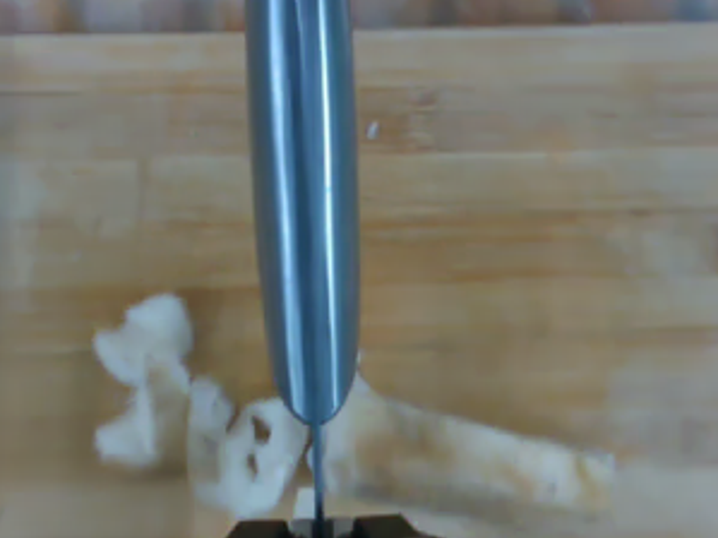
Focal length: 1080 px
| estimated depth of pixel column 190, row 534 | 339mm |
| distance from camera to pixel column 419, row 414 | 338mm |
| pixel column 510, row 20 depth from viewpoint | 354mm |
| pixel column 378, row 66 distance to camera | 336mm |
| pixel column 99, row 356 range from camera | 326mm |
